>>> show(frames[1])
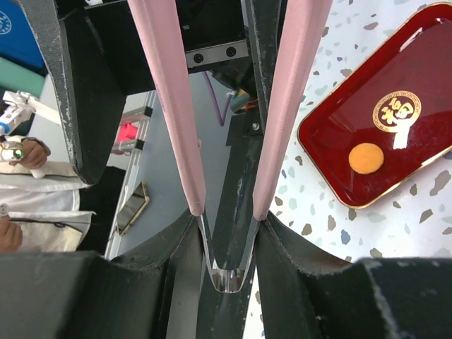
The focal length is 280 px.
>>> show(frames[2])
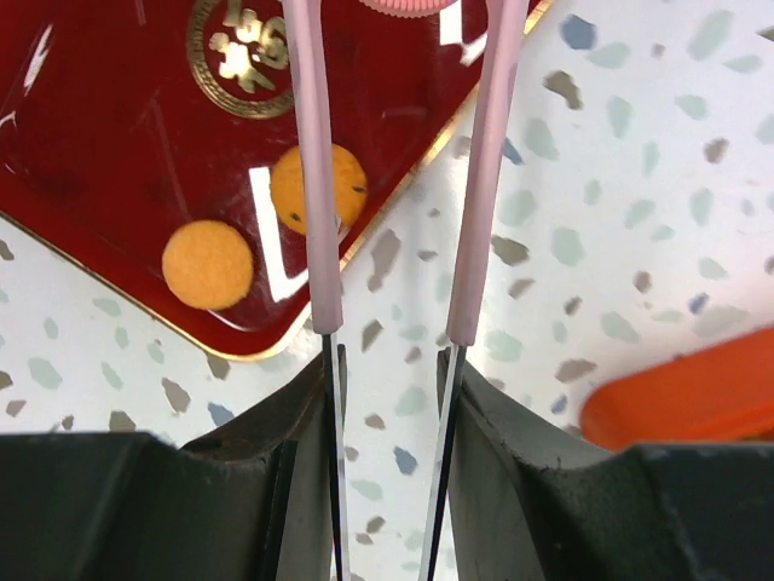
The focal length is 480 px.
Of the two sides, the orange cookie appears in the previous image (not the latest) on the right.
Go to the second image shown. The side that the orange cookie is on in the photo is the left.
